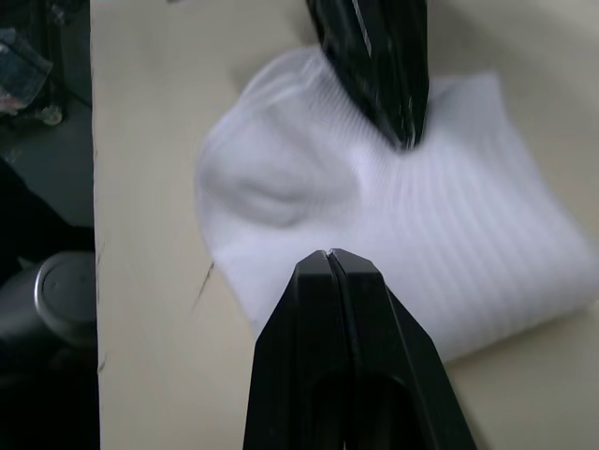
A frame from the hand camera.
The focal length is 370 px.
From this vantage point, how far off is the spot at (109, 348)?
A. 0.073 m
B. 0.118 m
B. 0.118 m
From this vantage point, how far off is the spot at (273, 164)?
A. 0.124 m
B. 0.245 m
A. 0.124 m
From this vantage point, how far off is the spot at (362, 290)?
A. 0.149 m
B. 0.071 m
B. 0.071 m
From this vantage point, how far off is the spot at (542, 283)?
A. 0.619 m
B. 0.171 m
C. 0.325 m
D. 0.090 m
D. 0.090 m
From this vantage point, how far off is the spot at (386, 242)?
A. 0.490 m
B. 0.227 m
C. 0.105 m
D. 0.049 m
C. 0.105 m
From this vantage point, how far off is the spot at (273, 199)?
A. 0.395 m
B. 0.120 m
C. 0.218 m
B. 0.120 m
